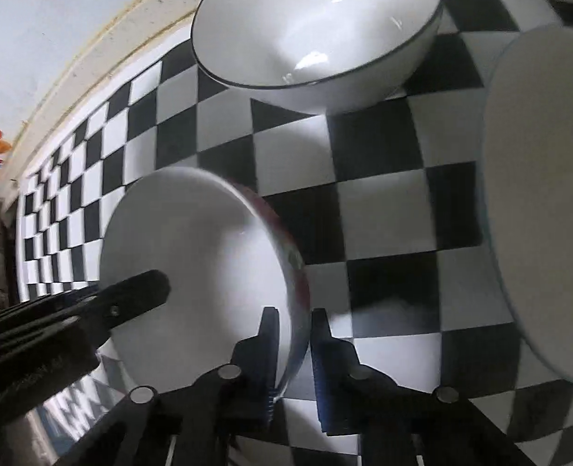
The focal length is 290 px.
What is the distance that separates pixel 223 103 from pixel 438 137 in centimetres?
12.5

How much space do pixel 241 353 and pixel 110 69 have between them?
31.3 centimetres

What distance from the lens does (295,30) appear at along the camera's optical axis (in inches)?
5.64

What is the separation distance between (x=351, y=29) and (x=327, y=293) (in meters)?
0.144

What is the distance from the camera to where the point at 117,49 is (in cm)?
20.6

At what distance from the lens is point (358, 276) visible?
129 mm

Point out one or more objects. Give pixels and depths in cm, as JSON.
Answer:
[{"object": "black-rimmed bowl", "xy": [319, 19], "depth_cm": 13.7}]

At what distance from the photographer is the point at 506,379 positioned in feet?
0.307

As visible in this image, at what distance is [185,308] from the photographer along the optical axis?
0.519 ft

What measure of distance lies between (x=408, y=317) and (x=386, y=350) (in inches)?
0.76

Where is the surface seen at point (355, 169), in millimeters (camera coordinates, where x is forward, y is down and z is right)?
(129, -30, 32)

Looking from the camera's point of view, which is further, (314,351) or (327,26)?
(327,26)

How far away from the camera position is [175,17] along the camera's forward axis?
0.608ft

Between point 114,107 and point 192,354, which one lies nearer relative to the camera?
point 192,354

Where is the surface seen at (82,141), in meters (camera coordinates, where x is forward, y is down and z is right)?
(0.248, -0.102, -0.225)

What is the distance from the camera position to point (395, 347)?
4.71 inches

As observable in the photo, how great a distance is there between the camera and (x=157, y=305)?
151mm

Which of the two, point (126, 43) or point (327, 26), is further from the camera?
point (126, 43)
